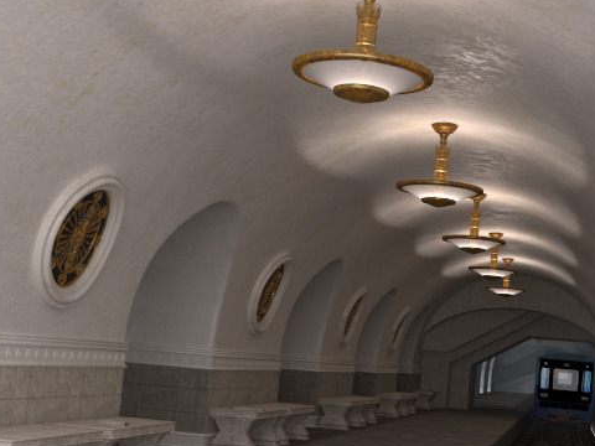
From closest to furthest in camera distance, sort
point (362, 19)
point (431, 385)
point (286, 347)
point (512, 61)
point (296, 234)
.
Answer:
point (362, 19)
point (512, 61)
point (296, 234)
point (286, 347)
point (431, 385)

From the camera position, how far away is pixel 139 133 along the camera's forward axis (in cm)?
942

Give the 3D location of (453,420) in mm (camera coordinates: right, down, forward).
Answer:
(3660, 4666, 25571)

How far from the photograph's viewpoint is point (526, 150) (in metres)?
12.9

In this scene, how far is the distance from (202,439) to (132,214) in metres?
4.18

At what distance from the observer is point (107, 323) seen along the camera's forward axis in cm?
1050

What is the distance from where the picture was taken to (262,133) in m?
11.2

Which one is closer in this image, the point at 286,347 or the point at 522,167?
the point at 522,167

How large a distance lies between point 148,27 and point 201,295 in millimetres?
6015

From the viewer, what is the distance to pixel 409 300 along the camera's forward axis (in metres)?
26.3

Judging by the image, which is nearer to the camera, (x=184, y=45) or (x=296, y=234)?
(x=184, y=45)

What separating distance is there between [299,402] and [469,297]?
12986 millimetres

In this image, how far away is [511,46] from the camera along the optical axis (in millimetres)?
8853

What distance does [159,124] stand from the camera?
9.56m

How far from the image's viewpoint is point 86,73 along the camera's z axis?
26.6ft

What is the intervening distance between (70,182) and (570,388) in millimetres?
31907

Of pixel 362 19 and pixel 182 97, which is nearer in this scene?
pixel 362 19

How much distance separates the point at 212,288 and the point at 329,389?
7.22 metres

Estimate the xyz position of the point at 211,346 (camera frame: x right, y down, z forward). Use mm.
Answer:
(-1050, 1516, 13595)

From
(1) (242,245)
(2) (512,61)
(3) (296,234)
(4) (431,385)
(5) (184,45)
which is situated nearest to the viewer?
(5) (184,45)

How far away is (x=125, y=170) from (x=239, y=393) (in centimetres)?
583

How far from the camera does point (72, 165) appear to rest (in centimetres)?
886

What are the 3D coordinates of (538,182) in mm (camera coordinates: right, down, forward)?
(3273, -553, 14756)
